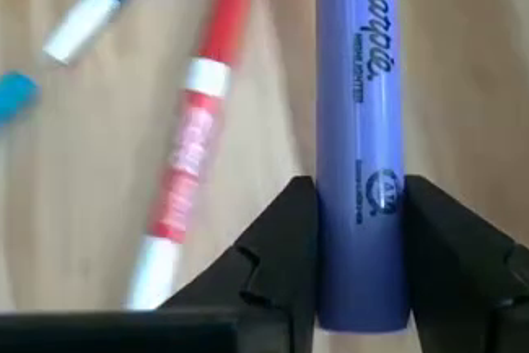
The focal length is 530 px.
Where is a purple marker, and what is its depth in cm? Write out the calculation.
Location: (362, 59)
Edge pixels: (316, 74), (401, 73)
Size in pixels = sqrt((401 - 316)^2 + (74 - 73)^2) = 85 px
Actual size: about 1.6 cm
Depth = focal length * actual size / size in pixels = 530 * 1.6 / 85 = 10.0 cm
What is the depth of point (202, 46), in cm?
18.3
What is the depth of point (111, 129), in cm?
18.1
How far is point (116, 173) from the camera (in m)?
0.177
